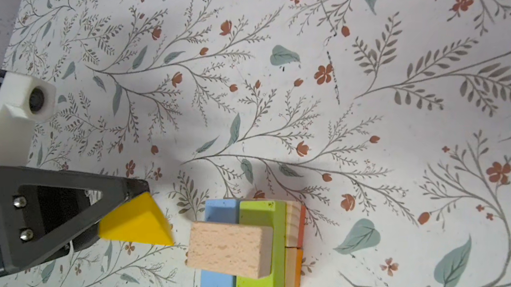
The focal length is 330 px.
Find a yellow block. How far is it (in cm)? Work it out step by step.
Pixel: (137, 223)
Endpoints: (135, 242), (140, 195)
Size in pixels = √((140 - 135)² + (242 - 195)²) = 47 px
Physical size ≈ 3.7 cm
Depth = focal length · physical size / size in pixels = 330 · 3.7 / 47 = 26.0 cm
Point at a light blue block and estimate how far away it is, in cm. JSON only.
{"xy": [219, 209], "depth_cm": 23.9}
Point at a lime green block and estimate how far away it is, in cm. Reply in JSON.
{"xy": [265, 213], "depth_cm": 22.0}
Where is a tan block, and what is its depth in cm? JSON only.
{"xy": [232, 249], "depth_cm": 21.0}
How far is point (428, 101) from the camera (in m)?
0.229
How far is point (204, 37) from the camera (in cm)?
34.7
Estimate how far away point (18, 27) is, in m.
0.567
